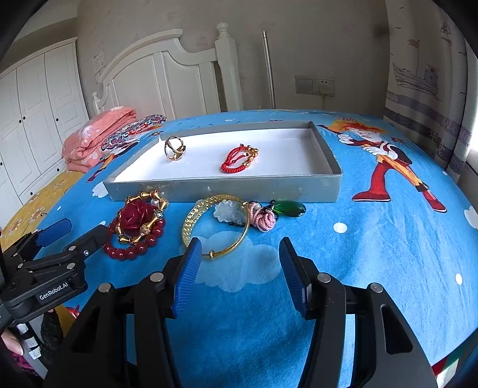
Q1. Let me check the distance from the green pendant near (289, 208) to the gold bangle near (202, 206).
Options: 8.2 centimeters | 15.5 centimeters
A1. 8.2 centimeters

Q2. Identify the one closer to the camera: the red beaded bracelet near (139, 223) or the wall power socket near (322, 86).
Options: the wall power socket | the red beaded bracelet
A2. the red beaded bracelet

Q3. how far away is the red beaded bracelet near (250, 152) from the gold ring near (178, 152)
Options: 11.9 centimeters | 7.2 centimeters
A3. 11.9 centimeters

